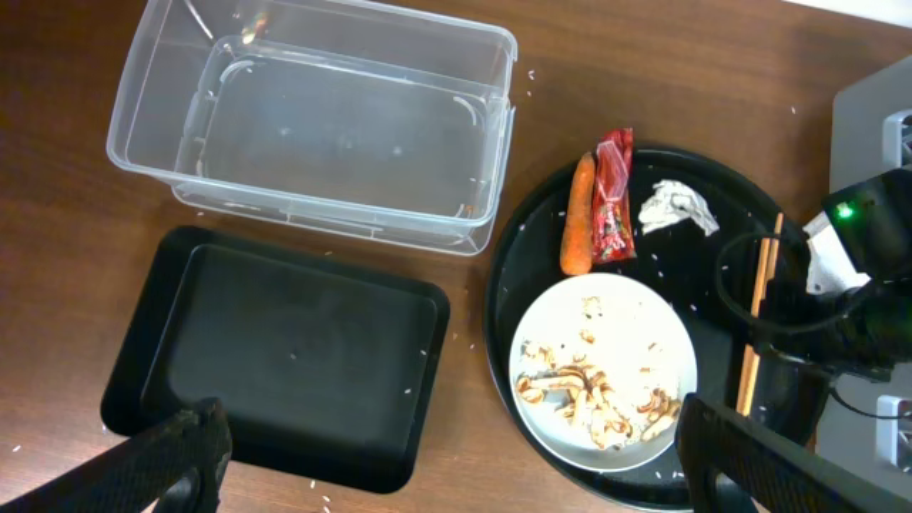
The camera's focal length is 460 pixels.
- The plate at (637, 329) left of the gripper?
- no
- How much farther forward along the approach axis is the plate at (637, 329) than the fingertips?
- 0.315 m
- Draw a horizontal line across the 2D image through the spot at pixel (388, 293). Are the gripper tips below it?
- yes
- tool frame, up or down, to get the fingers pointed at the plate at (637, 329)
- down
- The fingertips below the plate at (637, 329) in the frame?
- yes
